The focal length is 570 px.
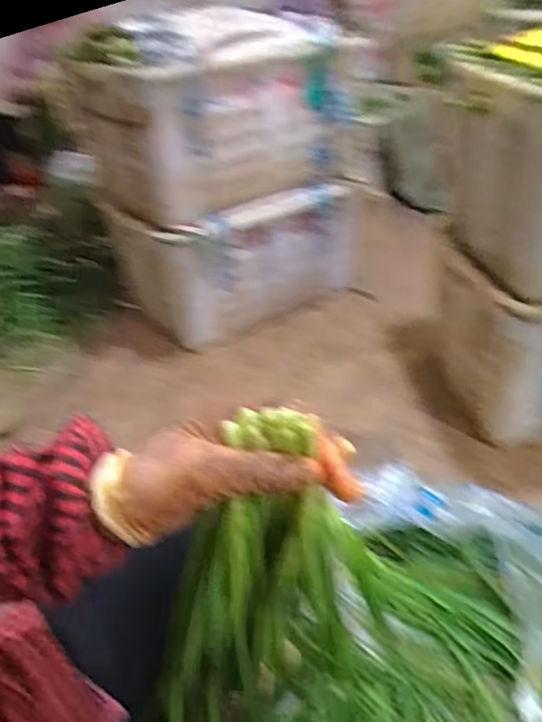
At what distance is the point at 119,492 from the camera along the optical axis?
1.052ft

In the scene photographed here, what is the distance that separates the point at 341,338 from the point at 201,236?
21.29 inches

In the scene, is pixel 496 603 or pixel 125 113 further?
pixel 125 113

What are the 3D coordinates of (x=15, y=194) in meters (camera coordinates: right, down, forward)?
(-1.110, -0.726, 2.498)

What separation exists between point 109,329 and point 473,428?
1.079 metres

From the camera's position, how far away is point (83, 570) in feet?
1.094

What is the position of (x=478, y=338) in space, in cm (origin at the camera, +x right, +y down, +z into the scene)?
(42.0, -4.5, 114.5)

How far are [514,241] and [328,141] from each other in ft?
1.823

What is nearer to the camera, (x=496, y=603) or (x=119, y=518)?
(x=119, y=518)

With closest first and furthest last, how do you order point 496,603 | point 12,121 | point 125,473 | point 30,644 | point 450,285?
point 125,473
point 30,644
point 496,603
point 450,285
point 12,121

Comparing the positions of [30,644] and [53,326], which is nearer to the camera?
[30,644]

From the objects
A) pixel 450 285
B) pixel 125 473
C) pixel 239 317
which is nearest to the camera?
pixel 125 473

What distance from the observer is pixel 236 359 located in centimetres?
161.0

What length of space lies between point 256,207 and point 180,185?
225mm

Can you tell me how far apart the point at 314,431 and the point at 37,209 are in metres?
2.432

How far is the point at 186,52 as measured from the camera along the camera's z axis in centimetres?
117.9

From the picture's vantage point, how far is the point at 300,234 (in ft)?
4.929

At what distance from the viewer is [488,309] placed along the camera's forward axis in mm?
1070

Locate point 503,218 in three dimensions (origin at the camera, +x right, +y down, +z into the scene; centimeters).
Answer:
(43.0, -26.4, 105.3)

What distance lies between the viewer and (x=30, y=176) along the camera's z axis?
7.906ft

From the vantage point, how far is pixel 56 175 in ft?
6.588

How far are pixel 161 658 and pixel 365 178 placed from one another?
135.7 centimetres

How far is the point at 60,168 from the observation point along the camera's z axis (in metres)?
1.976
